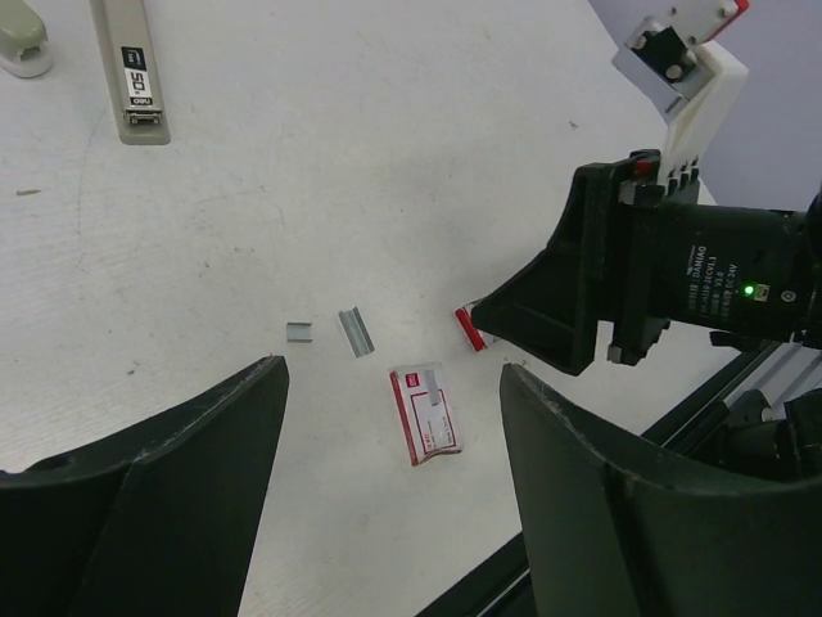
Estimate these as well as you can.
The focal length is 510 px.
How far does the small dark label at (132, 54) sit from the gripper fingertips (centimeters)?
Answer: 31.4 cm
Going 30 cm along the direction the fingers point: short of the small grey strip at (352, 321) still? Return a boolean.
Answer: false
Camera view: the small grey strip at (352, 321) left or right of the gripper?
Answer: left
